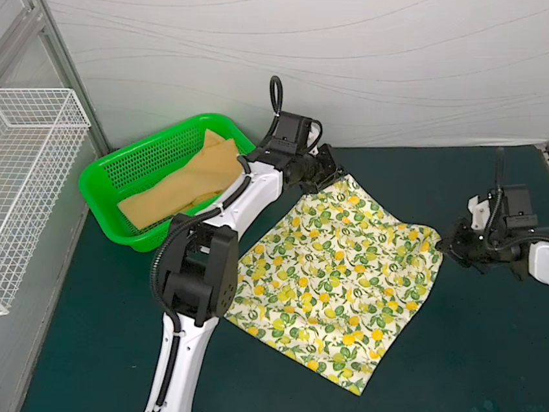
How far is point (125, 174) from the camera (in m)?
1.128
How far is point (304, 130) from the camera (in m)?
0.865
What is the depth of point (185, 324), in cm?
63.1
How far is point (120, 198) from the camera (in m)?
1.124
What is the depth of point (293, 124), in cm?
83.7
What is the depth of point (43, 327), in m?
0.971
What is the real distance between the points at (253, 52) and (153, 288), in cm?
65.5
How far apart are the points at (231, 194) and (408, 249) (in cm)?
46.6
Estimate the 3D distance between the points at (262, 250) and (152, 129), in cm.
42.2
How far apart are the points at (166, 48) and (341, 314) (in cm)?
68.4
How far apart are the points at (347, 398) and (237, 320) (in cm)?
25.3
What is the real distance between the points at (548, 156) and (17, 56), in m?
1.241
